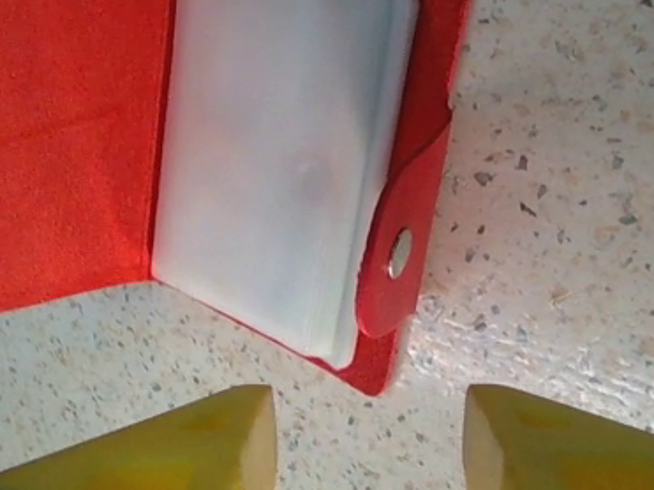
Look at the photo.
With respect to the fingers, the card holder at (23,104) is located on the left.
Moving straight along its axis, the tool tip reaches the level of the card holder at (23,104) after 86 millimeters.
The up/down move of the end effector in its own frame that lines it up with the card holder at (23,104) is 12 millimeters up.
